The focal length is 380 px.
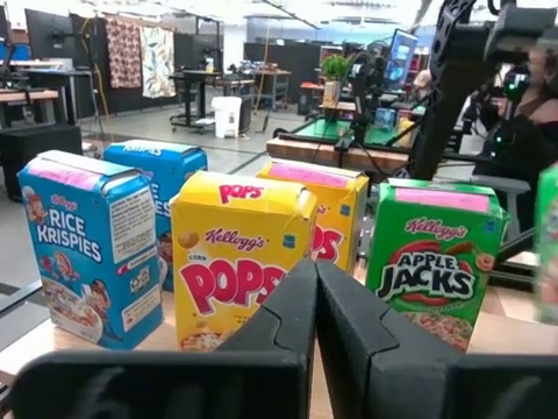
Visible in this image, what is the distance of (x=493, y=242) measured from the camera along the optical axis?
0.222 metres

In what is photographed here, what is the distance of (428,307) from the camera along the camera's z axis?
244 millimetres

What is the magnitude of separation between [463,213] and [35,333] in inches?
11.93

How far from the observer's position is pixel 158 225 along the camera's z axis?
307 mm

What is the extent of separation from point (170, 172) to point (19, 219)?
3059 millimetres

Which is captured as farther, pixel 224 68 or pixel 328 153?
pixel 224 68

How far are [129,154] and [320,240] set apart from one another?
164 millimetres

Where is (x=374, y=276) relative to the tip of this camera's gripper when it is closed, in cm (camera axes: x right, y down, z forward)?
(5.1, 2.4, 13.5)

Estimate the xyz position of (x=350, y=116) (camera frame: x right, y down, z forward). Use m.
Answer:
(0.421, -0.544, 2.214)

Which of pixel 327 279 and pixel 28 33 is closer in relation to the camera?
pixel 327 279

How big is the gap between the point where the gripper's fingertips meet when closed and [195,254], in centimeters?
11.7

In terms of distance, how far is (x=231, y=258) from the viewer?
0.680 ft

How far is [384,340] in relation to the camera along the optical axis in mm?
62

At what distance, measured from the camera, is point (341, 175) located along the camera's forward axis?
0.825 ft

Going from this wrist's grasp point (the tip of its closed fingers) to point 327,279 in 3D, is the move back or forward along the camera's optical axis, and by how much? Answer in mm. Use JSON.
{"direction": "back", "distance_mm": 20}

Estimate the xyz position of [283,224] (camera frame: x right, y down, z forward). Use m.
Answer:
(0.002, 0.007, 0.193)

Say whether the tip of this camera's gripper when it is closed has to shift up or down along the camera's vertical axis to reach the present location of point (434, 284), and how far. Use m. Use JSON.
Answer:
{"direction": "down", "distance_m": 0.028}

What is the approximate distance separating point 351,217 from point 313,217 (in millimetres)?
52

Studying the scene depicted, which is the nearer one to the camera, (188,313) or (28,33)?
(188,313)

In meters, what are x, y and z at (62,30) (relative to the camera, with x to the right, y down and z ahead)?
(-2.090, -1.722, 3.639)

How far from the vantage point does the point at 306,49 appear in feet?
17.035

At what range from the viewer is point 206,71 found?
5.361m

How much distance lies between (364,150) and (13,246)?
7.312ft

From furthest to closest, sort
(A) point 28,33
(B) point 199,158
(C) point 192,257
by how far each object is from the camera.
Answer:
(A) point 28,33, (B) point 199,158, (C) point 192,257

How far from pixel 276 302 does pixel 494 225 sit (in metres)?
0.190

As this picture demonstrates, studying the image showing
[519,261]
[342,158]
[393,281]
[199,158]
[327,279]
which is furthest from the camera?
[342,158]

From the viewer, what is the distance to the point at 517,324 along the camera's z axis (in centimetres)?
31.6
